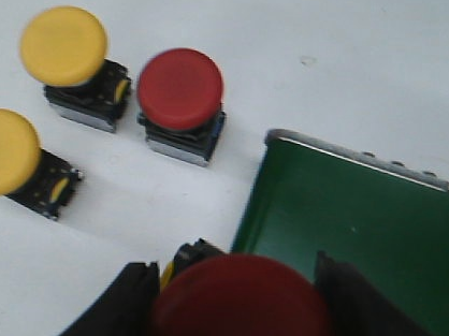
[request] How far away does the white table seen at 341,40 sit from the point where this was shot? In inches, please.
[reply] 12.5 inches
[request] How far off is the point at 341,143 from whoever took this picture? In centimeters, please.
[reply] 30.2 centimeters
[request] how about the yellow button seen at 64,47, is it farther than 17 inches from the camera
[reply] No
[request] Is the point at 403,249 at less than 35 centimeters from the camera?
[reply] Yes
